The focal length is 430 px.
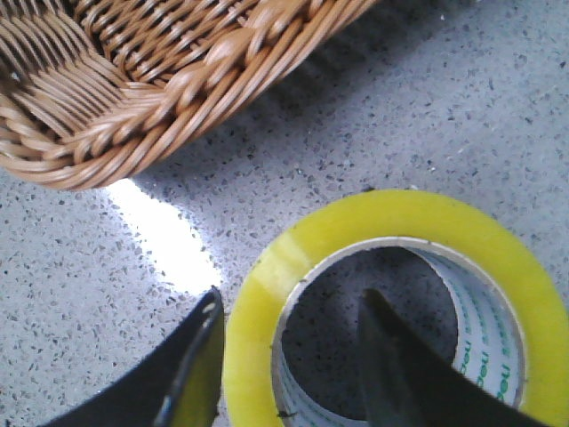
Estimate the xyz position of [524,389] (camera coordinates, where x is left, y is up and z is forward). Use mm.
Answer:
(-75, -58, 139)

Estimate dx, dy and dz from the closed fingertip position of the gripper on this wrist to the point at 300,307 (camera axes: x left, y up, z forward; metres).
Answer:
(-0.005, -0.012, 0.069)

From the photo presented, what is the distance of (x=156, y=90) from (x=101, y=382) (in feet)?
0.401

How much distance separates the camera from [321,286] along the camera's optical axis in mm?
187

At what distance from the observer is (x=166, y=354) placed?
0.085 meters

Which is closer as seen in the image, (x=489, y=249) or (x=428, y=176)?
(x=489, y=249)

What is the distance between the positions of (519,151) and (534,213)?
27mm

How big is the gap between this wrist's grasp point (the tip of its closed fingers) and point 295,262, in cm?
2.6

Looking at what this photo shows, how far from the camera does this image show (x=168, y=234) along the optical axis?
0.615ft

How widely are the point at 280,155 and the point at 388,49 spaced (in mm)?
67

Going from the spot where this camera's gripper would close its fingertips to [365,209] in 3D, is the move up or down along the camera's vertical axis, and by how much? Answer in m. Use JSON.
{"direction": "up", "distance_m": 0.030}

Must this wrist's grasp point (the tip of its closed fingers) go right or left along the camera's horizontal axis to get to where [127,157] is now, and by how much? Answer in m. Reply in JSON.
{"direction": "left", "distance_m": 0.045}

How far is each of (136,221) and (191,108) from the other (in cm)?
8.3

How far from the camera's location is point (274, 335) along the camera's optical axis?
13.7cm

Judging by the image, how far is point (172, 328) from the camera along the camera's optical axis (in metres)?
0.186

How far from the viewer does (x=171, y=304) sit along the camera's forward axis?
7.34 inches

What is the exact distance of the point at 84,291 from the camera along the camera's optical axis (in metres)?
0.186

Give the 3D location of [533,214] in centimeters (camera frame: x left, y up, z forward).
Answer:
(-10.6, -0.5, 19.0)

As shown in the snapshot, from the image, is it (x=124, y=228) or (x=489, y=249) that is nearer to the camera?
(x=489, y=249)

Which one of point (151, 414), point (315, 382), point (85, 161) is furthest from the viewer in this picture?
point (315, 382)

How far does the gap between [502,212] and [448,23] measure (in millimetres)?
86

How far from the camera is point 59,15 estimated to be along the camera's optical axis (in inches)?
6.63

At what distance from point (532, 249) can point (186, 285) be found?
14.9cm

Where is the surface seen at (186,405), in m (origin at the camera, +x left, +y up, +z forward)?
(0.019, -0.037, 0.082)

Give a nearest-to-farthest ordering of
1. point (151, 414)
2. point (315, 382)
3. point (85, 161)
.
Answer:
point (151, 414) → point (85, 161) → point (315, 382)

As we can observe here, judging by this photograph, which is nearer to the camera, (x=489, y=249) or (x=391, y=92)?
(x=489, y=249)

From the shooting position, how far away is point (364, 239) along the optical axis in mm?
140
